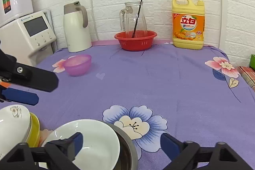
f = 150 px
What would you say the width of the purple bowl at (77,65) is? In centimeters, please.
8.8 centimetres
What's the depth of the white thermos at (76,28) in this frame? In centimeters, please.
63.4 centimetres
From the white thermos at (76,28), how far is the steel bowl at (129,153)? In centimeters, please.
65.6 centimetres
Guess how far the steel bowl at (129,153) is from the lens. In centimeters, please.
17.4 centimetres
